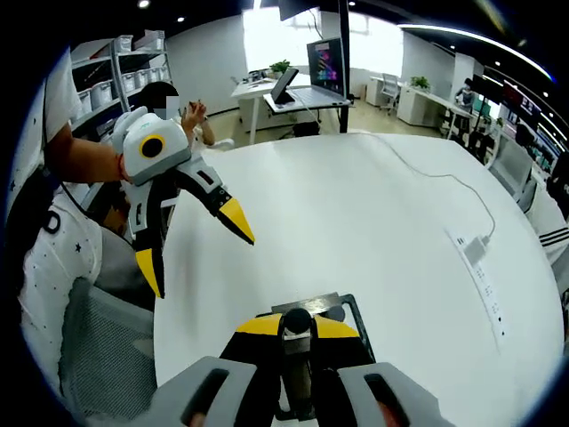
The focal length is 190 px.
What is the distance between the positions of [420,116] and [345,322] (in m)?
3.601

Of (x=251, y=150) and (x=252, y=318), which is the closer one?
(x=252, y=318)

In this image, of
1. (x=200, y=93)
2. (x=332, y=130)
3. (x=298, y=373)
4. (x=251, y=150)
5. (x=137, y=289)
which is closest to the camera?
(x=298, y=373)

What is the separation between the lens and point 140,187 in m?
0.155

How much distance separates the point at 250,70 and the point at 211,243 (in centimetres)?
404.0

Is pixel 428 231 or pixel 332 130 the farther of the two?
pixel 332 130

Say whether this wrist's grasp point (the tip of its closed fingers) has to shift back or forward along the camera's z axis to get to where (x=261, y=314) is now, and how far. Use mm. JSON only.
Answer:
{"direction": "forward", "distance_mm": 106}

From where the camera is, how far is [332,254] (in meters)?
0.285

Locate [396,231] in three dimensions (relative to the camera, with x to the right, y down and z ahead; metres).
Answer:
(0.186, 0.010, 0.304)

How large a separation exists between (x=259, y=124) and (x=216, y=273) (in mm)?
2720

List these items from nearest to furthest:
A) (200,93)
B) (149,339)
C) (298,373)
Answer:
(298,373) < (149,339) < (200,93)

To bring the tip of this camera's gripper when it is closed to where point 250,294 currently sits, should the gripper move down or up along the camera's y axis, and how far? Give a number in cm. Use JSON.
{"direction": "down", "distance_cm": 3.4}

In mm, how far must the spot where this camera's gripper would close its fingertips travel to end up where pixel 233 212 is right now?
112

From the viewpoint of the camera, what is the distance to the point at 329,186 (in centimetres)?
38.9

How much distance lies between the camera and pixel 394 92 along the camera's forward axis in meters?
2.430

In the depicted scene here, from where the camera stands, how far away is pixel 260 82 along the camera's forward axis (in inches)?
74.46

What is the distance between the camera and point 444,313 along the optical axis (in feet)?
0.650

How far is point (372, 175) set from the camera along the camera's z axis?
1.343 ft

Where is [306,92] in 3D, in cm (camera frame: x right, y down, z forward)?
(5.5, -53.8, 61.9)

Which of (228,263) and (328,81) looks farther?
(328,81)

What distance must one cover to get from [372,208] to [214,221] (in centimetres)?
30.7

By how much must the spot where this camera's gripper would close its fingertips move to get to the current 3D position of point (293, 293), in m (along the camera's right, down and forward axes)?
(-0.002, 0.031, 0.125)

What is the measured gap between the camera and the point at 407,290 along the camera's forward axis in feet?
0.769

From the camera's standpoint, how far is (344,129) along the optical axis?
0.710 metres

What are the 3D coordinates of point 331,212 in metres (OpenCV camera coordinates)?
(0.071, -0.026, 0.342)

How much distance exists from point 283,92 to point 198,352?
2.305 feet

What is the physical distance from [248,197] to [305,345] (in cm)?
30.0
